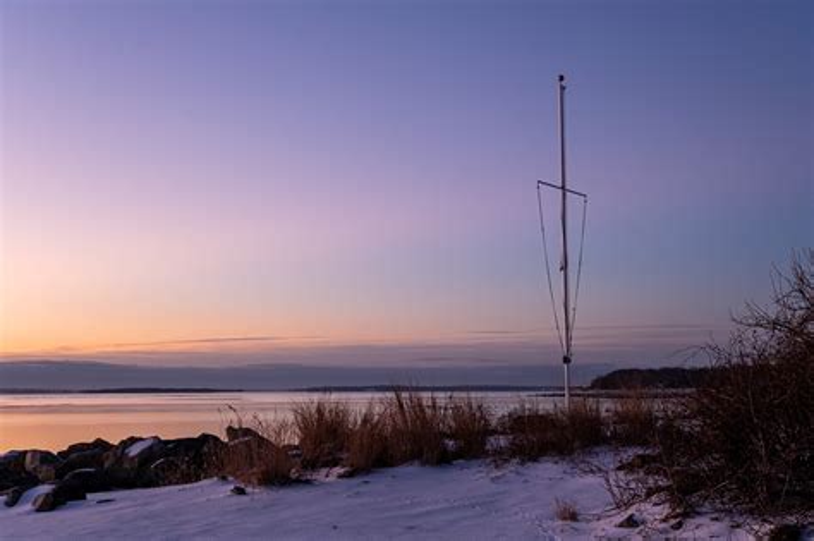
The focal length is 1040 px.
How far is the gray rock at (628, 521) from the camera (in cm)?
855.5
